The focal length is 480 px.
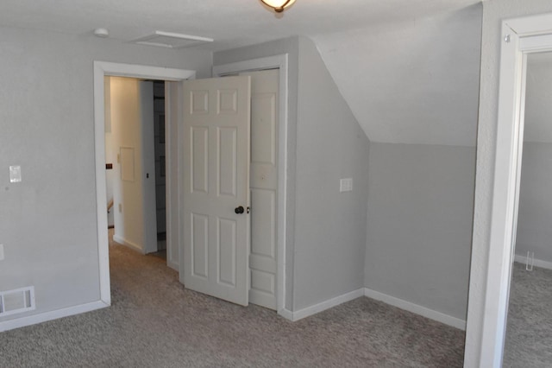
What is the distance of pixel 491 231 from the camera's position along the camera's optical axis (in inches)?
101

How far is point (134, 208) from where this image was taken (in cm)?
570

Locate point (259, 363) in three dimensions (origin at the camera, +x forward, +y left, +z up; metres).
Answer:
(3.15, 0.11, -1.16)

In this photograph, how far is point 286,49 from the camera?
3.71 metres

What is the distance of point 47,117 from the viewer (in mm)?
3658

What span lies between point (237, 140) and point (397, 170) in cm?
136

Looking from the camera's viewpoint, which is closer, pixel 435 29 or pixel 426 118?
pixel 435 29

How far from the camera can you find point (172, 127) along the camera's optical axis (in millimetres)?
4848

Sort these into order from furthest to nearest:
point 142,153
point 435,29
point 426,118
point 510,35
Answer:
point 142,153 → point 426,118 → point 435,29 → point 510,35

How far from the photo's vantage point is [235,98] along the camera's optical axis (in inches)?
155

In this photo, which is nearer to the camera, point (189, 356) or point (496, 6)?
point (496, 6)

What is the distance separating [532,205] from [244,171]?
212 centimetres

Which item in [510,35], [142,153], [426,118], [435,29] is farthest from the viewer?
[142,153]

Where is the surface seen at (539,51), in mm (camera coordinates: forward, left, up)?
(2396, -1303, 655)

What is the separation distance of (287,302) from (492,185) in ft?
6.32

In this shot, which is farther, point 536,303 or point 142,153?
point 142,153

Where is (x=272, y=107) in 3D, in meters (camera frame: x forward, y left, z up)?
(3.85, 0.03, 0.61)

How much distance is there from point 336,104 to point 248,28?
3.21ft

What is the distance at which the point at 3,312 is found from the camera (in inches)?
141

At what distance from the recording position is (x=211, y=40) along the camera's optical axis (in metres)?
3.81

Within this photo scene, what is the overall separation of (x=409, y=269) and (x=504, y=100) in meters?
1.97

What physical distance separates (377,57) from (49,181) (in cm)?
262

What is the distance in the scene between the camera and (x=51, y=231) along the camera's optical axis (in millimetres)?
3750
